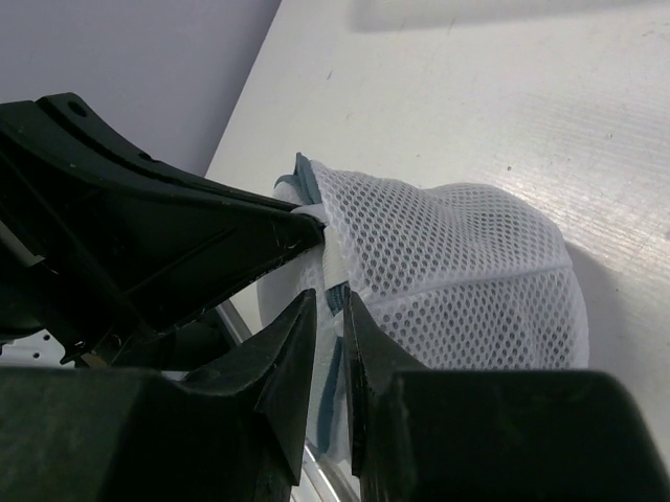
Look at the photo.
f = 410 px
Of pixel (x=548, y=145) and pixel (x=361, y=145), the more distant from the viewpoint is pixel (x=361, y=145).
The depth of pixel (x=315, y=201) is 18.1 cm.
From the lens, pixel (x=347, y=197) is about 17.9 cm away.
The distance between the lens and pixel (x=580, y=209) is 25.7 cm.
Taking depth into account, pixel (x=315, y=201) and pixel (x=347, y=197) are 1.4 cm apart.
